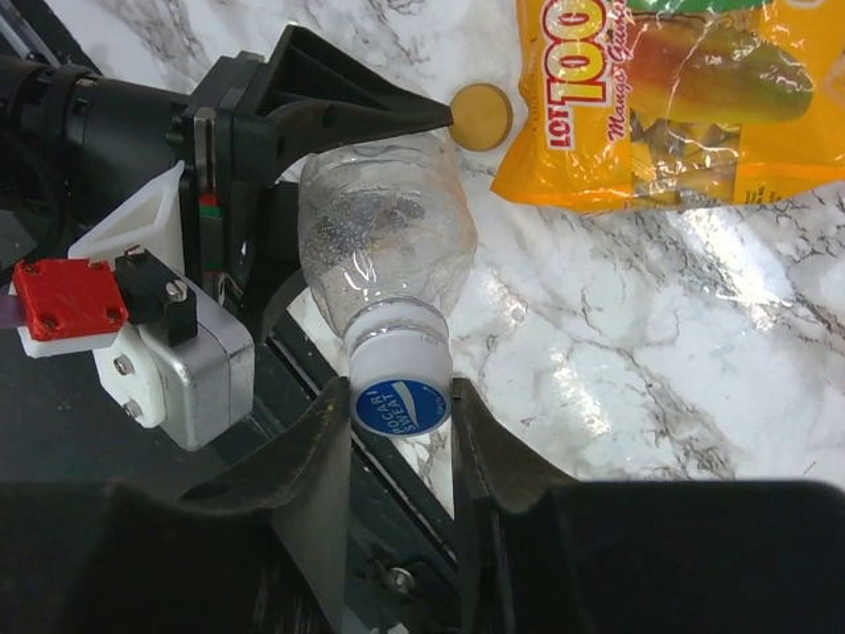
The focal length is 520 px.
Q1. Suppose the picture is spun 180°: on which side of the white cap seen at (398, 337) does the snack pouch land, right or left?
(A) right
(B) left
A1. (B) left

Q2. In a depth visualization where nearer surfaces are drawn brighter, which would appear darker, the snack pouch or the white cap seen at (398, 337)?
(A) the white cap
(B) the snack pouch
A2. (B) the snack pouch

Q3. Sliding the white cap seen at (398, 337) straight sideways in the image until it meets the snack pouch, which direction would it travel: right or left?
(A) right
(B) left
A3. (A) right

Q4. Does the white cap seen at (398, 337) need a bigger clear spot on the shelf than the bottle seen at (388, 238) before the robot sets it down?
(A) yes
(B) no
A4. (B) no

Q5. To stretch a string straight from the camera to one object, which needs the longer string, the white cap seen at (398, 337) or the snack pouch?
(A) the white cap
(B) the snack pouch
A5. (B) the snack pouch

